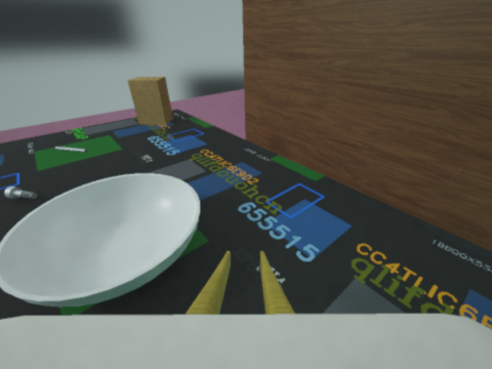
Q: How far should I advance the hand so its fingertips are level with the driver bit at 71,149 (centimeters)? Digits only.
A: 26.8
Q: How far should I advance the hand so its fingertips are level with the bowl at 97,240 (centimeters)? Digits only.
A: 7.7
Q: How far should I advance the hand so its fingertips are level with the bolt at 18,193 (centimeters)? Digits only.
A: 13.8
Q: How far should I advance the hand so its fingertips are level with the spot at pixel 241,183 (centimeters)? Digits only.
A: 17.1
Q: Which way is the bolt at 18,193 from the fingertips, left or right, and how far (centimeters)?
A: left by 28.3
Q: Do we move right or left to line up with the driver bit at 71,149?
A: left
